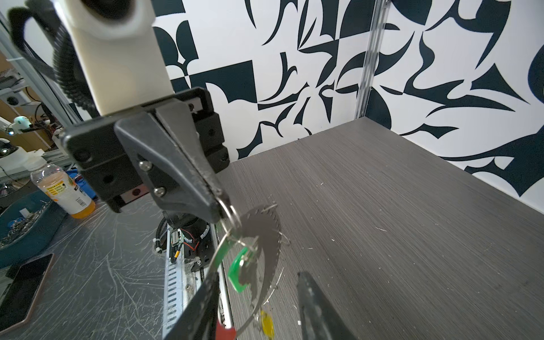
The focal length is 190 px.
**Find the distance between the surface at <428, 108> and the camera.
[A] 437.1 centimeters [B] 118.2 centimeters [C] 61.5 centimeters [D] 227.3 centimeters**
C

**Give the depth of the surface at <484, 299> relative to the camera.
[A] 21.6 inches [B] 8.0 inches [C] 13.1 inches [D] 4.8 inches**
C

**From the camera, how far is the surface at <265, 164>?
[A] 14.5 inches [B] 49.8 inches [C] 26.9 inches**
C

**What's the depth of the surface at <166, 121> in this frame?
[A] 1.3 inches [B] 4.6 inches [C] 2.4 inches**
B

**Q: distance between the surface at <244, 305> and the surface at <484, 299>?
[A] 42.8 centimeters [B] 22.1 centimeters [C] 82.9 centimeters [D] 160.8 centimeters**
A

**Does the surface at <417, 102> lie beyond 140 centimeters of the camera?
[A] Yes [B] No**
B

